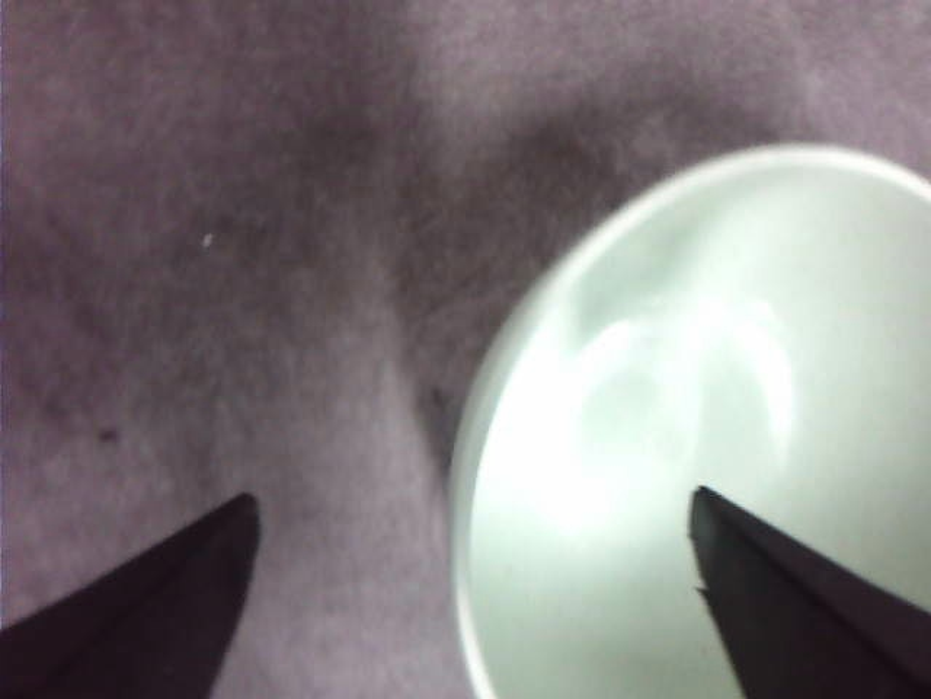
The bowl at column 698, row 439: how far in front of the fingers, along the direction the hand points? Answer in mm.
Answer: 58 mm
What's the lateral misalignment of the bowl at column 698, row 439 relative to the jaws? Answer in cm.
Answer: 6.0 cm to the right
